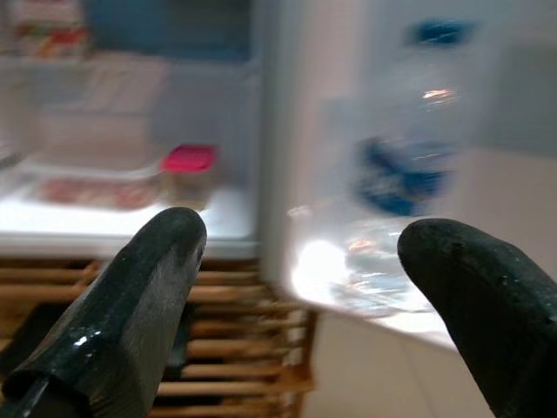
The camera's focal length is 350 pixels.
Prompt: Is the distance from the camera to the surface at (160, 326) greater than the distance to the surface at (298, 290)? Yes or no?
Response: No

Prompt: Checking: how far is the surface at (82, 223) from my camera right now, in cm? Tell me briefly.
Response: Estimated at 46.5 centimeters.

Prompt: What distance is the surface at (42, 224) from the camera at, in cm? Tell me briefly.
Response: Its depth is about 45.7 centimeters.

